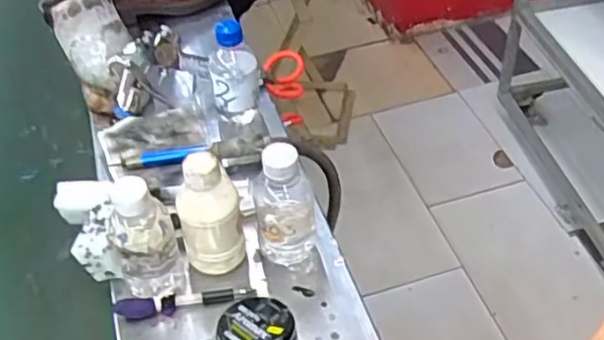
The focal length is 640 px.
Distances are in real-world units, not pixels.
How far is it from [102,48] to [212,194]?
0.32 meters

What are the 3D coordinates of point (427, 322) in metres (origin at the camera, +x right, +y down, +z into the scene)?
(0.293, 0.357, 1.504)

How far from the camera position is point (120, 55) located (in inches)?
30.99

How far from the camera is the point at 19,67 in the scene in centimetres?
96.1

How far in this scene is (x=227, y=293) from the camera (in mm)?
623

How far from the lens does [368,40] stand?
241.1cm

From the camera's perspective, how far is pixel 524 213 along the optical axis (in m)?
1.70

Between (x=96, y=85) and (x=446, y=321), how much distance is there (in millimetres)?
1027

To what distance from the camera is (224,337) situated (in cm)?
57.3

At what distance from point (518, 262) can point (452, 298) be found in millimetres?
206

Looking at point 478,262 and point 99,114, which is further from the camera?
point 478,262

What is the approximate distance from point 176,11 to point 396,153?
1148 millimetres

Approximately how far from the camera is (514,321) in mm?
1514

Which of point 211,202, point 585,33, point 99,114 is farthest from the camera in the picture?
point 585,33

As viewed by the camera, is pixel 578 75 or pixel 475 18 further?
pixel 475 18

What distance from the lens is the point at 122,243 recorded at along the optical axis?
22.20 inches

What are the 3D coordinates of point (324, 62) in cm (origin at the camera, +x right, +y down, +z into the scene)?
(7.9, -38.0, 226.8)

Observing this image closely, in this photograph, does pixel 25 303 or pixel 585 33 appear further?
pixel 585 33

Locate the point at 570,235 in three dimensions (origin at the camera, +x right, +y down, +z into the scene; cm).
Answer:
(69.4, 16.9, 166.0)

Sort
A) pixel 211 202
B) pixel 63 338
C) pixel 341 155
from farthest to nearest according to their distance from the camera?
pixel 341 155 → pixel 63 338 → pixel 211 202

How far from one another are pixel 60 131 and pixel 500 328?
1098 mm

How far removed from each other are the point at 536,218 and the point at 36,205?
1326 millimetres

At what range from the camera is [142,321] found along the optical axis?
23.98 inches
